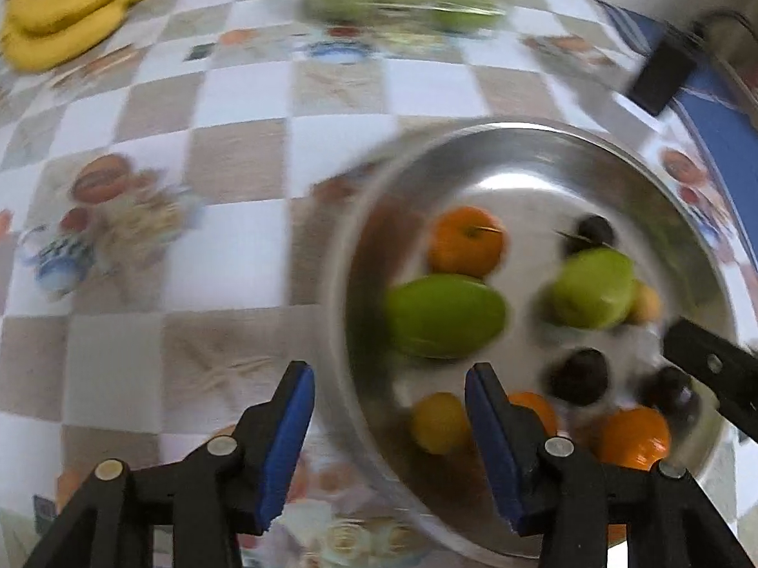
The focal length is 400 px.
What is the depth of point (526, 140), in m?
0.213
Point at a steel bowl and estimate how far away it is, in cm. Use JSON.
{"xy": [545, 174], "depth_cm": 22.4}
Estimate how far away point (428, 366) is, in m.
0.180
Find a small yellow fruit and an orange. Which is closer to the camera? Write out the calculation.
Small yellow fruit: at (441, 427), depth ≈ 15.2 cm
Orange: at (469, 238), depth ≈ 17.9 cm
Compare the depths: 15.2 < 17.9
Closer to the camera: small yellow fruit
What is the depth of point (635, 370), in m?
0.187
